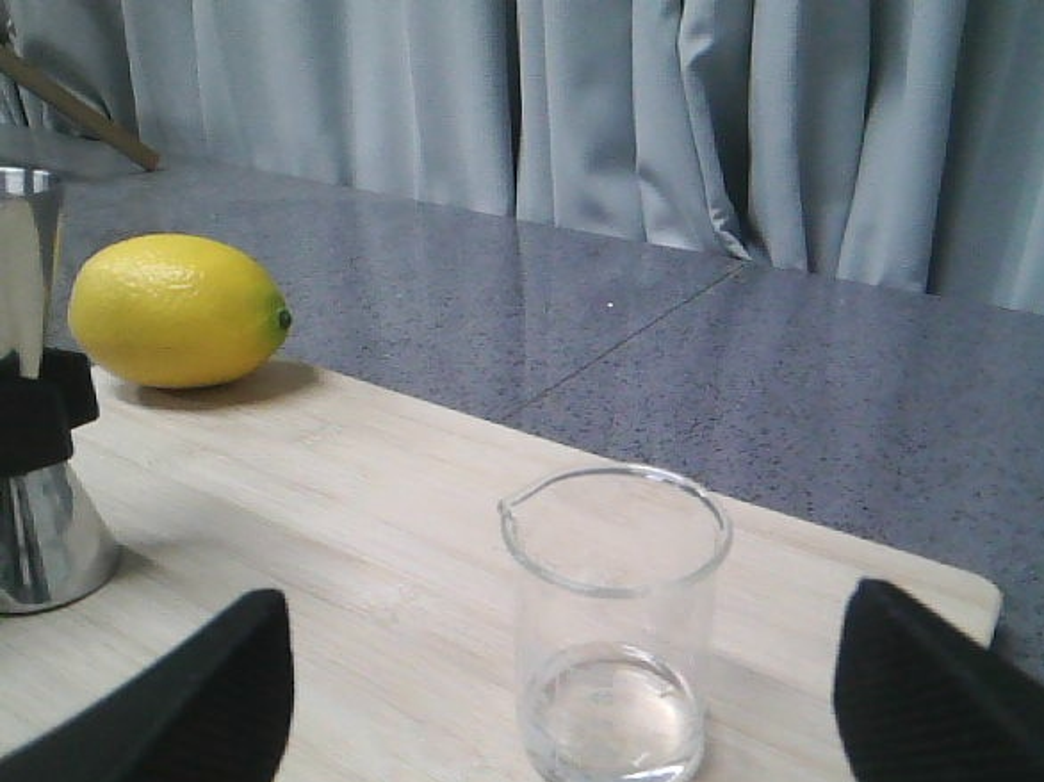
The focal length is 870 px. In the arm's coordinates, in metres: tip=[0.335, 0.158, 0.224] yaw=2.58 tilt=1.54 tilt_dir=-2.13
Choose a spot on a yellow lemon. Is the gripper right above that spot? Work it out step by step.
Yellow lemon: at (175, 310)
Spot straight below the gripper: below the picture
Offset right in the picture ~ -0.150 m
Offset up in the picture ~ 0.231 m
Picture right, in the arm's axes = (cos(yaw), sin(yaw)) = (cos(2.58), sin(2.58)) = (-0.846, 0.533)
Picture up, in the arm's axes = (-sin(yaw), cos(yaw)) = (-0.533, -0.846)
Move = offset right * picture right + offset up * picture up = -0.150 * (-0.846, 0.533) + 0.231 * (-0.533, -0.846) = (0.004, -0.275) m
New position = tip + move = (0.335, 0.158) + (0.004, -0.275) = (0.339, -0.117) m
Distance to move = sqrt(0.004**2 + (-0.275)**2) = 0.275 m
Lined up (within 0.02 m)? 0.275 >= 0.02, so no
